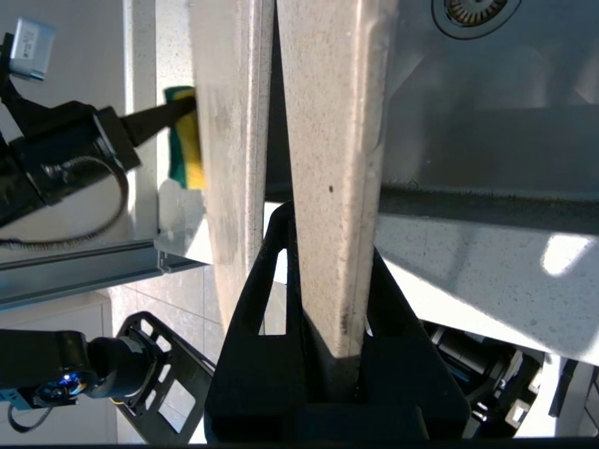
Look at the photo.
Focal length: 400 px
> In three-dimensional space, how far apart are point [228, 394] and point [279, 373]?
0.011 m
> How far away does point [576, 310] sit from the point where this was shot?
0.311 m
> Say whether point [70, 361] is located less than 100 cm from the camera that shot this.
yes
